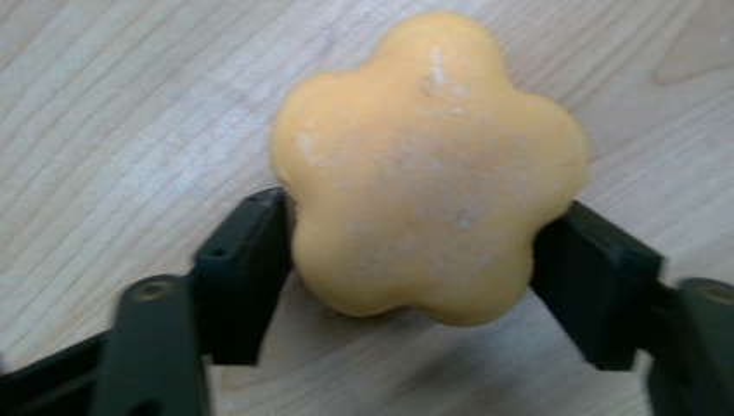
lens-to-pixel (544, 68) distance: 3.8 inches
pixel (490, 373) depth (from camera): 4.4 inches
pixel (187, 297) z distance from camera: 2.4 inches
